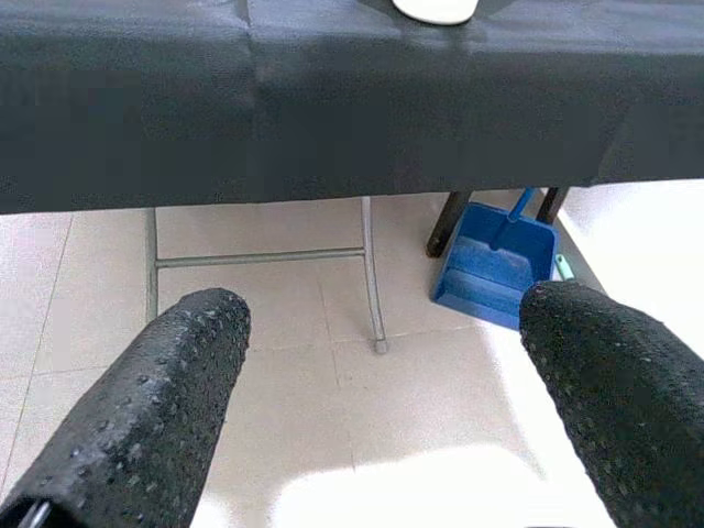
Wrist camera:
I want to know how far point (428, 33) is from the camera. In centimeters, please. 29cm.
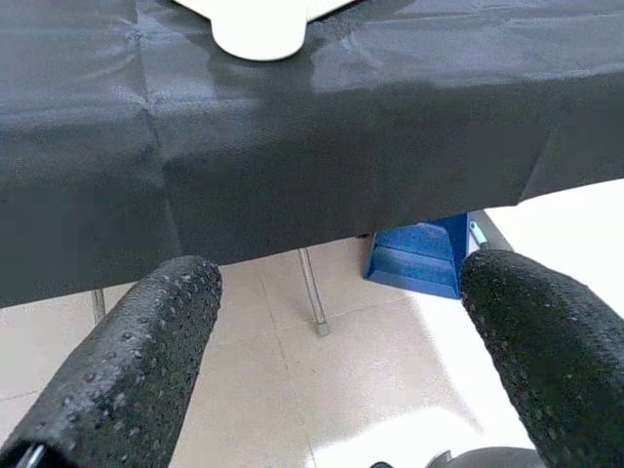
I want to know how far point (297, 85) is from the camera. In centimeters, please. 23cm.
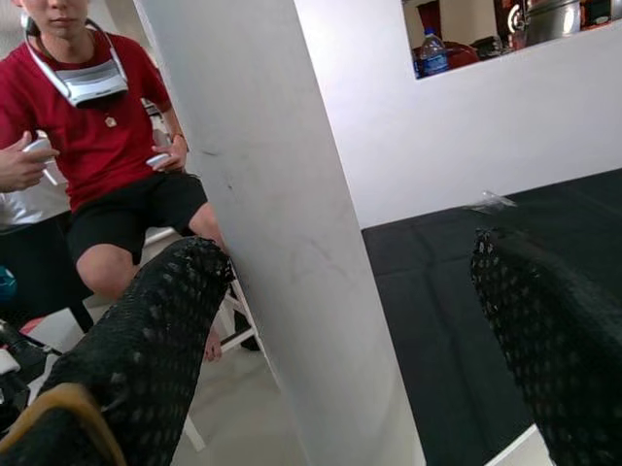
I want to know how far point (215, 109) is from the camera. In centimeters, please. 8cm.
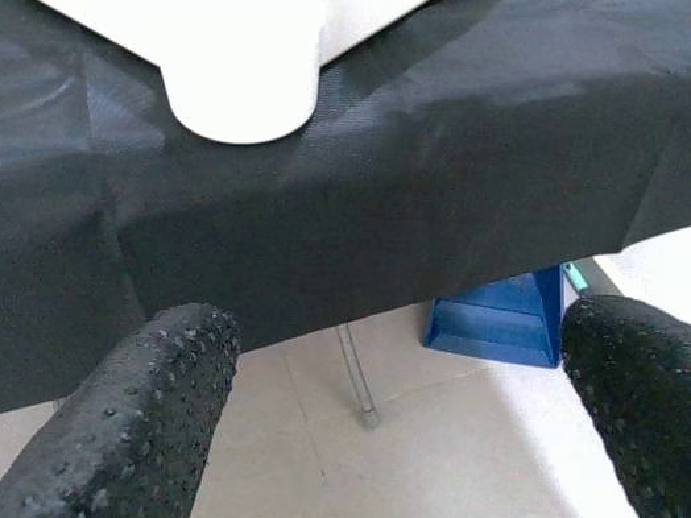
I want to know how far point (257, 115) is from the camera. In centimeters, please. 21cm.
